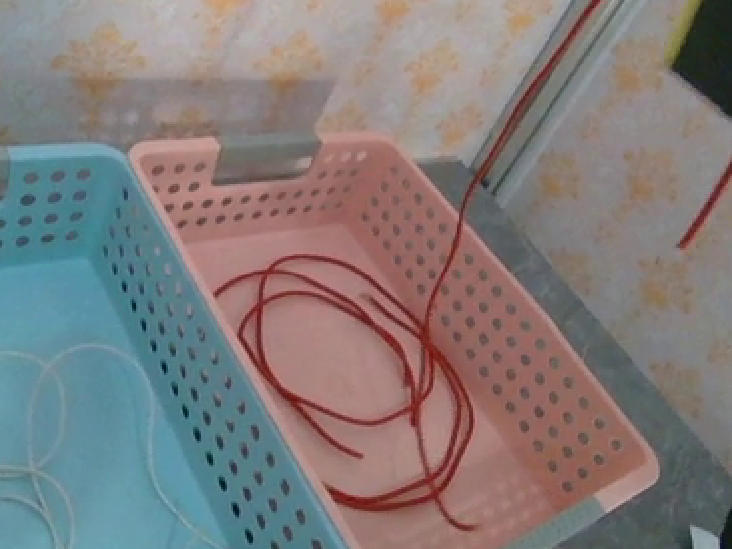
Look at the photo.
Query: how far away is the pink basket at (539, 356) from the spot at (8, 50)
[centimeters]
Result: roughly 36 centimeters
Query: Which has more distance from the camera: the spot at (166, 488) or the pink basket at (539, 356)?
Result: the pink basket at (539, 356)
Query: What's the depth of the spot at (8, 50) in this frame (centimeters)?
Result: roughly 43 centimeters
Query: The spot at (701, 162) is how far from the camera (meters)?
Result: roughly 0.65 meters
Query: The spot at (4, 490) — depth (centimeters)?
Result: roughly 36 centimeters
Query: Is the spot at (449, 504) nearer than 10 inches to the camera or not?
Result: no
